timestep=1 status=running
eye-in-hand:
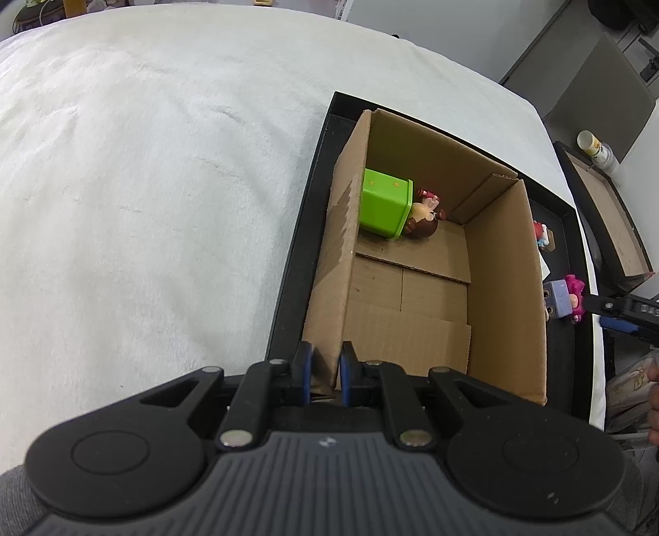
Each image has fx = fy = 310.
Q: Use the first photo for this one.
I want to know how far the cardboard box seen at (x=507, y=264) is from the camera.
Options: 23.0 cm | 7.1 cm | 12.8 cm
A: 23.0 cm
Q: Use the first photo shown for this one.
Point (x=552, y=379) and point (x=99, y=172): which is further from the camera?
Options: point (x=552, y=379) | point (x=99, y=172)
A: point (x=552, y=379)
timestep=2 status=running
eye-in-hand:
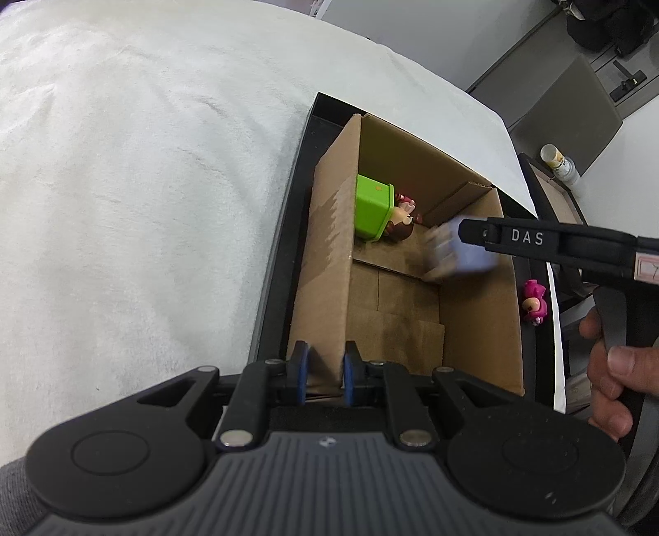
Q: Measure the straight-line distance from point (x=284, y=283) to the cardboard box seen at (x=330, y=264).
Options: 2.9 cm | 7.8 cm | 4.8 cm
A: 7.8 cm
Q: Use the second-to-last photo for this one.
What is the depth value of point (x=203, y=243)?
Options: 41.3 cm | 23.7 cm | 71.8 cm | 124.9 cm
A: 23.7 cm
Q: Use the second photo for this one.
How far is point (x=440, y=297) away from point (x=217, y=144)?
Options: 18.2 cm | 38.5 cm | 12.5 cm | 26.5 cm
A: 26.5 cm
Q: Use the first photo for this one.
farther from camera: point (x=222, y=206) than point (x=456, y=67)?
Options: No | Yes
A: No
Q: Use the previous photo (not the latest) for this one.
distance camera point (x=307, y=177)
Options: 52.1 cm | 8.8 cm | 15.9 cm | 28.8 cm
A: 28.8 cm
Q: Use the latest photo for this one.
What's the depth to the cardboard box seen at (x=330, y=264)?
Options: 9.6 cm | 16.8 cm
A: 16.8 cm
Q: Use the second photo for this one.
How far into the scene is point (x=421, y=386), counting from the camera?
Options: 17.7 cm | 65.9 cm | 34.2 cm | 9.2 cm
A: 9.2 cm
